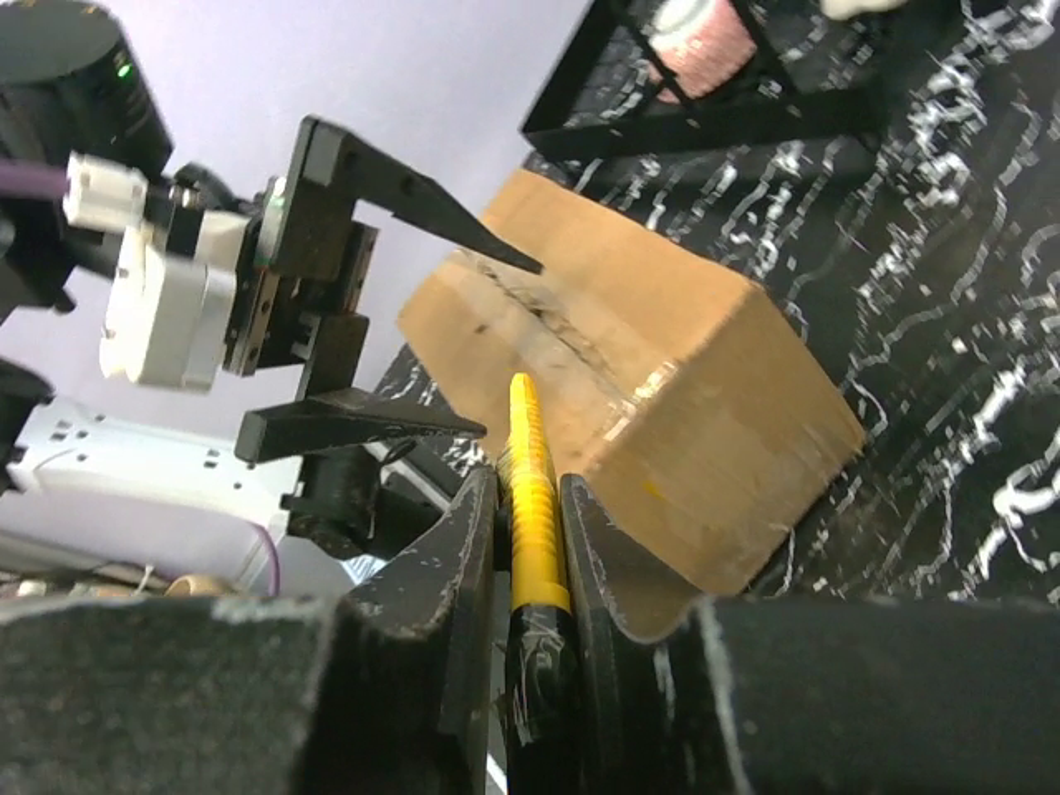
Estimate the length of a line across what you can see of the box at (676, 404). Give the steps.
True size ≈ 29.2 cm
Opposite edges: (447, 261), (820, 494)
Size in pixels = √((820 − 447)² + (494 − 261)²) = 440 px
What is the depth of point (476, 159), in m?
0.879
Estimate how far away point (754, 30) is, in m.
0.443
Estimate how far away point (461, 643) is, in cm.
6.3
